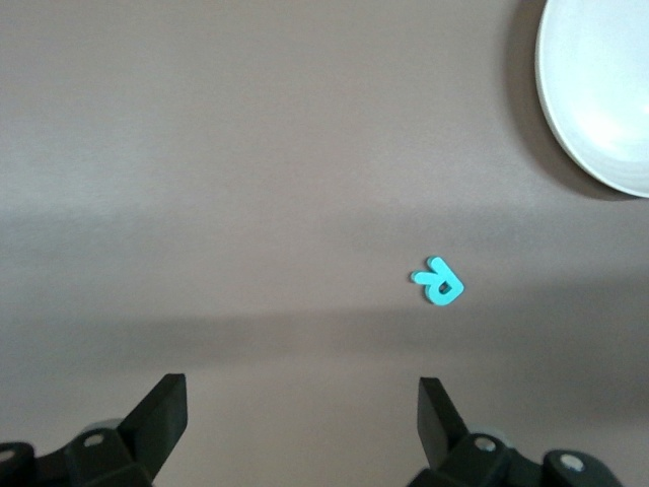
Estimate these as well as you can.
> Estimate the distance from the camera to the spot at [411, 358]. Use cm. Round it. Number only.
30
> Does the camera see the spot at [616, 409] from a shorter distance than the spot at [222, 300]? True or false?
False
> What's the z-distance of the spot at [455, 153] from the camera? Use cm. Round it. Number only.
29
> please estimate depth for the spot at [588, 411]
Use cm. Round it. Number only.
32
> How far does the spot at [148, 325] lie from the point of view of this shot? Use cm. Round it. Number only.
28
> If you stretched a string from the spot at [588, 411] straight to the spot at [148, 325], how long would it be? Use cm. Round it. Number only.
35
